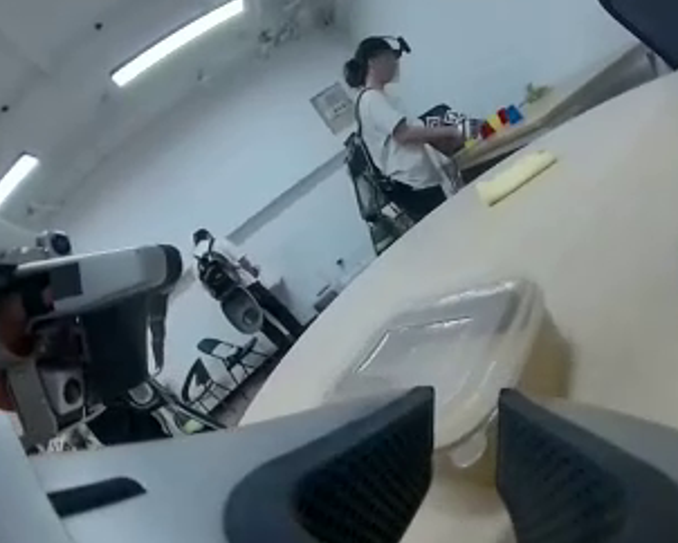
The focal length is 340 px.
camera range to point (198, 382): 3.99 metres
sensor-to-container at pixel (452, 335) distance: 0.20 metres
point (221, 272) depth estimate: 3.14 metres
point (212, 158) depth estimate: 4.00 metres
